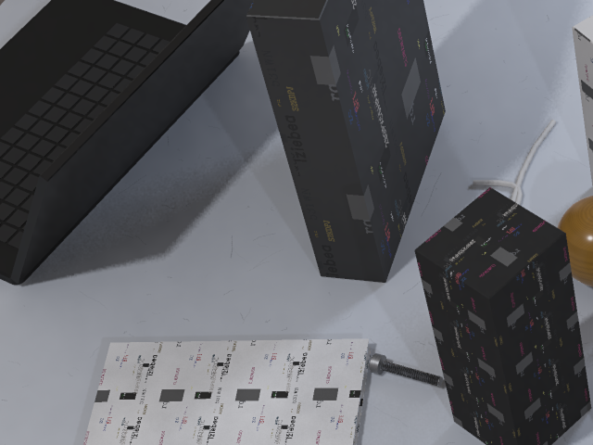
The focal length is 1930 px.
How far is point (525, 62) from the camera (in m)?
1.676
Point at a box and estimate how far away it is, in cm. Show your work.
Pixel: (505, 323)
Edge pixels: (435, 335), (576, 303)
Size in pixels = √((576 − 435)² + (335 − 303)²) = 145 px
Actual size ≈ 10.1 cm
Distance = focal length × actual size / size in pixels = 1930 × 10.1 / 145 = 134.4 cm
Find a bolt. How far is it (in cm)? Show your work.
Pixel: (383, 365)
Edge pixels: (370, 361), (441, 381)
Size in pixels = √((441 − 370)² + (381 − 361)²) = 74 px
Actual size ≈ 5.8 cm
Distance = focal length × actual size / size in pixels = 1930 × 5.8 / 74 = 151.3 cm
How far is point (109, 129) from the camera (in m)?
1.498
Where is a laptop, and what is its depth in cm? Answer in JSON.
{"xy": [74, 88], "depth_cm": 175.4}
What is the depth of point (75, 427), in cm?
149.5
